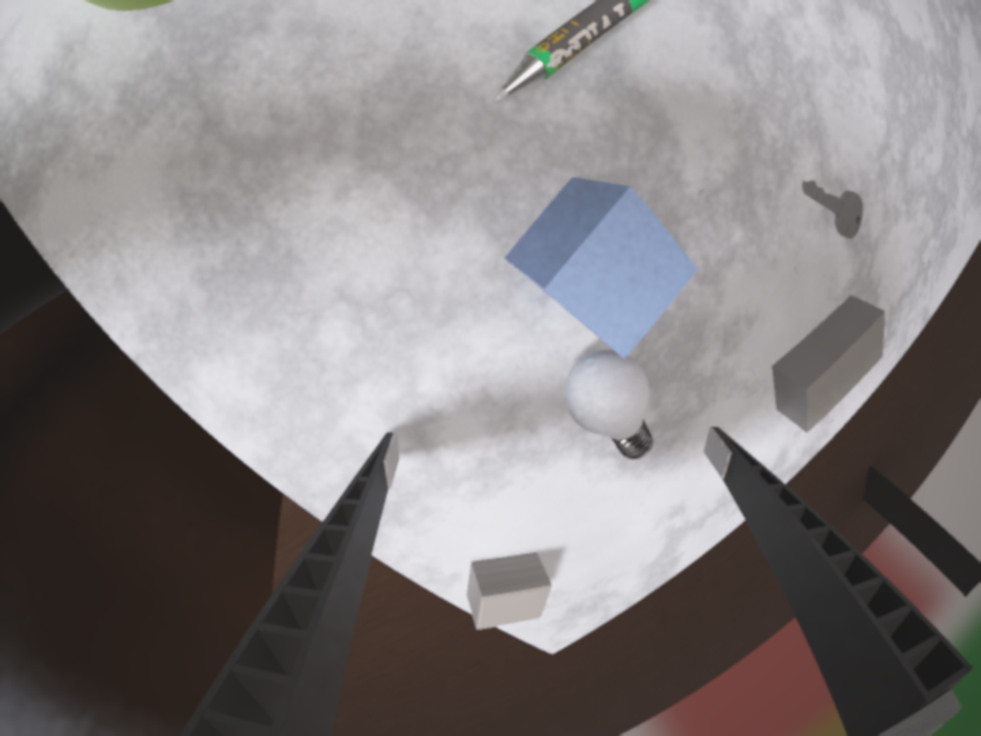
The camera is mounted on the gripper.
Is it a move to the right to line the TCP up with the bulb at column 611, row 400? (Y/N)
Y
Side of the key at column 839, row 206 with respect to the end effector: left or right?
Right
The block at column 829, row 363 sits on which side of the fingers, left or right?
Right
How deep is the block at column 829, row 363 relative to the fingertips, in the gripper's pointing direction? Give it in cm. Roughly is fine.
Approximately 3 centimeters
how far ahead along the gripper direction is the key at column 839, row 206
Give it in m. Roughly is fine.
Approximately 0.05 meters
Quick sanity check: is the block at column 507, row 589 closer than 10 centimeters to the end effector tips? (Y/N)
Y
